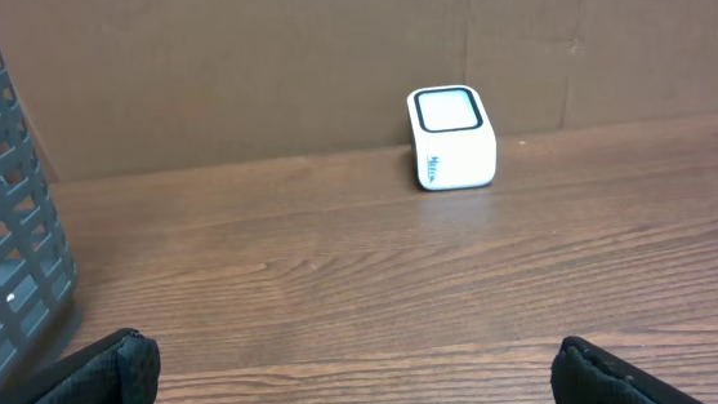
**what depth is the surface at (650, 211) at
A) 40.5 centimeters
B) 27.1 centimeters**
A

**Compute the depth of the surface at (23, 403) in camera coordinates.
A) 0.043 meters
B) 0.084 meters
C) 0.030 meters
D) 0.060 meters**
D

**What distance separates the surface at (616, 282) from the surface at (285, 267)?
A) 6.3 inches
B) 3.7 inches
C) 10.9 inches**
C

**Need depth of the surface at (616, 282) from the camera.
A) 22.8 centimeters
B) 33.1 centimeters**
B

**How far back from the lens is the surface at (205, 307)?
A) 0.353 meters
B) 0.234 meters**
A

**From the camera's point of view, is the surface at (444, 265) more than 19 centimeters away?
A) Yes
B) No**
A

